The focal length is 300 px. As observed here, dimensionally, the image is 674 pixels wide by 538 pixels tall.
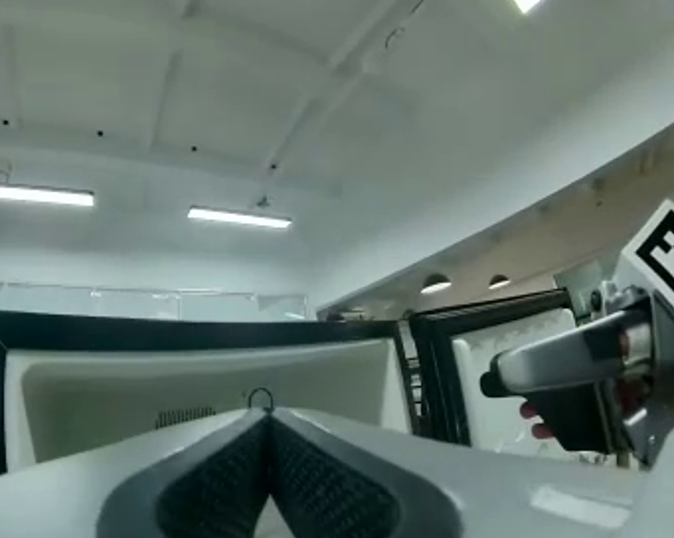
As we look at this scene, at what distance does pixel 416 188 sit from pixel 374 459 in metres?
4.419

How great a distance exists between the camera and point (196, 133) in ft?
10.374

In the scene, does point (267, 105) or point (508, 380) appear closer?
point (508, 380)

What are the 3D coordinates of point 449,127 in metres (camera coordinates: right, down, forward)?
(1.493, -1.798, 3.639)

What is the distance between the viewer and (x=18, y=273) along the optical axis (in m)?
2.611

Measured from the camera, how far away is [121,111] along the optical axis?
250.4cm

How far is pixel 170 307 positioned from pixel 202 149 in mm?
2344

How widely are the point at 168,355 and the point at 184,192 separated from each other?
14.681 feet

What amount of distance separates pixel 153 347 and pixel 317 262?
538.9 centimetres

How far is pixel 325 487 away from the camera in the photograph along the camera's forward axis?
3.09 inches

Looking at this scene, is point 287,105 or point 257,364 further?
point 287,105

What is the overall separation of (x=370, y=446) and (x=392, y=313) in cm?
583.5

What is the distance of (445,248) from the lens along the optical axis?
3882 mm

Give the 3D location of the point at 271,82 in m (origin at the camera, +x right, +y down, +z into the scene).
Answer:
(-0.636, -2.024, 2.847)

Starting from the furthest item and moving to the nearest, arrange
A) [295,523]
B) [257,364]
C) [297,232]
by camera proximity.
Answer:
1. [297,232]
2. [257,364]
3. [295,523]

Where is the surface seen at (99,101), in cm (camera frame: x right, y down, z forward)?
(-242.2, -181.7, 227.6)

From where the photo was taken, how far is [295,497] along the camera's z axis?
9.0 cm

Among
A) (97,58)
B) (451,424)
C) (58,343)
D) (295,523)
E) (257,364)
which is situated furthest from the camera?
(97,58)

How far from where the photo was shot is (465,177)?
12.114 ft

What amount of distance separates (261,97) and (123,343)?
11.593 feet

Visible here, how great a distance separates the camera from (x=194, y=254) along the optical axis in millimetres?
4572

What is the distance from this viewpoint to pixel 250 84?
279.5 centimetres
